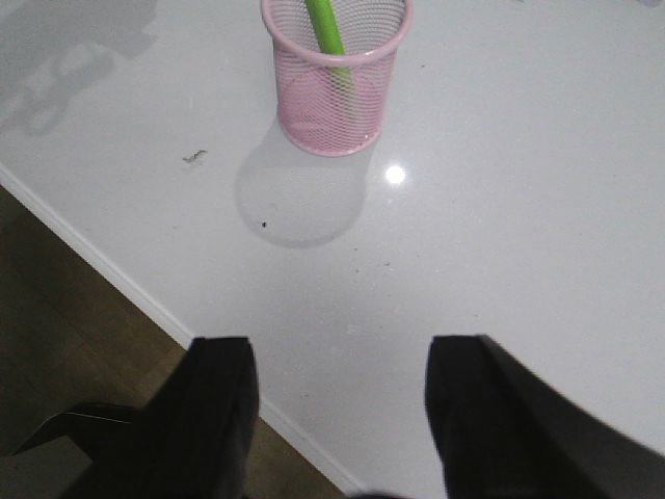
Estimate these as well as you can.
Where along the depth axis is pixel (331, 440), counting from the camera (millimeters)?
296 mm
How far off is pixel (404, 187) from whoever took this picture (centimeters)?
36.8 cm
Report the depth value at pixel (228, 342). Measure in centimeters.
10.9 cm
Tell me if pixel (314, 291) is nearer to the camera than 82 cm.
yes
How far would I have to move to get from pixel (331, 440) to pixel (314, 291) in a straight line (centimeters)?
9.0 cm
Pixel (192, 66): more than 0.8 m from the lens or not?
no
